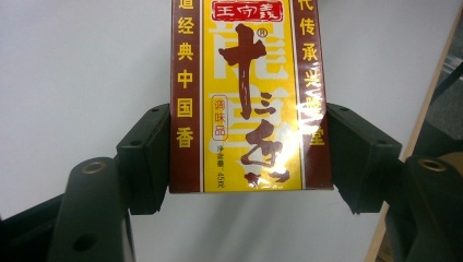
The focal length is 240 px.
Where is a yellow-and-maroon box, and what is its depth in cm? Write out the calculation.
Location: (249, 144)
Endpoints: (171, 96), (324, 96)
Size in the image = 324 - 171 = 153 px
Physical size: about 5.2 cm
Depth = focal length * physical size / size in the image = 240 * 5.2 / 153 = 8.2 cm
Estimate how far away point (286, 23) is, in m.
0.09
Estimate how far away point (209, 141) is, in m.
0.08
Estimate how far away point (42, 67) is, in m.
0.18
